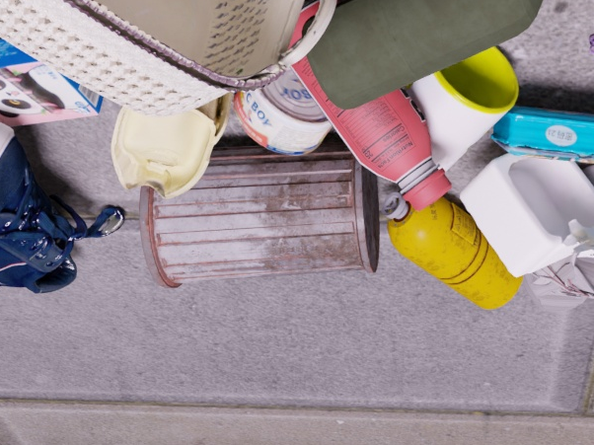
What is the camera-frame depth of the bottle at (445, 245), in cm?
89.6
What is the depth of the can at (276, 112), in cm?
74.6
